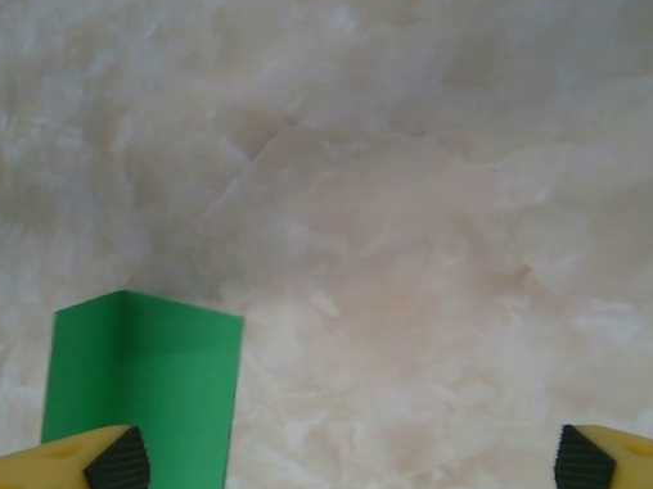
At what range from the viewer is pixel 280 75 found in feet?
0.83

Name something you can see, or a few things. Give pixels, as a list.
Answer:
- paper [138, 410]

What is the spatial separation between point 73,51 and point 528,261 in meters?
0.32

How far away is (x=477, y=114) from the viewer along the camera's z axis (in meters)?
0.20

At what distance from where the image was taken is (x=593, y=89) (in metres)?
0.18

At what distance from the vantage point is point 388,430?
0.21 metres

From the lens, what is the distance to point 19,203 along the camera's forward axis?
37.6 centimetres

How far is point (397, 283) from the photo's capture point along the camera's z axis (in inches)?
8.44

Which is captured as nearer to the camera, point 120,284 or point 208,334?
point 208,334

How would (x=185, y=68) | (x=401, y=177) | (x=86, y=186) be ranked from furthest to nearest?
1. (x=86, y=186)
2. (x=185, y=68)
3. (x=401, y=177)

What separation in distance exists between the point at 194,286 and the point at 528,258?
175 mm

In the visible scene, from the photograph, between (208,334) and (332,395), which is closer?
(332,395)

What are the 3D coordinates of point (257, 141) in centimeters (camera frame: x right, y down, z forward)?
(-3.5, -5.2, 26.0)

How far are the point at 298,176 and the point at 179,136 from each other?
88mm

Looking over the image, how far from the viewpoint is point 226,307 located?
265mm

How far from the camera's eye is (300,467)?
23.5 cm

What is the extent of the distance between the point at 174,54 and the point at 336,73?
11.3 cm

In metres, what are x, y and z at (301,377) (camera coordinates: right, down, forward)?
(-0.012, 0.063, 0.238)
